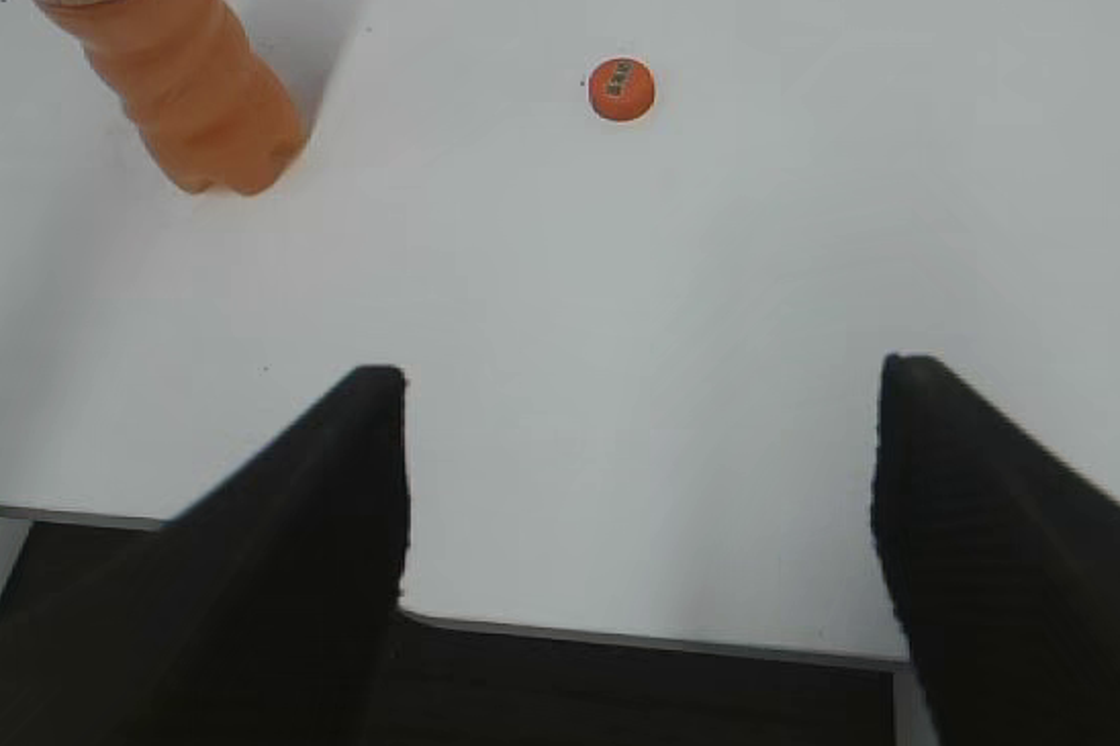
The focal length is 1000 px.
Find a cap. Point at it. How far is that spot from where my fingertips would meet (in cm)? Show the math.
Where the fingertips would meet: pixel (644, 437), depth ≈ 12.1 cm
Cap: pixel (624, 86), depth ≈ 44.5 cm
Forward = object depth − fingertip depth = 44.5 − 12.1 = 32.4 cm
Right of the fingertips ≈ -1.2 cm
Down from the fingertips ≈ -8.8 cm
Distance = √(forward² + right² + down²) = √(32.4² + (-1.2)² + (-8.8)²) = 33.6 cm
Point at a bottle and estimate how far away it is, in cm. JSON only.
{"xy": [140, 3], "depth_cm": 35.1}
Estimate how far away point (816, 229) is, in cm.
41.3
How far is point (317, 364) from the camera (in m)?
0.393
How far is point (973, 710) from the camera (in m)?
0.092
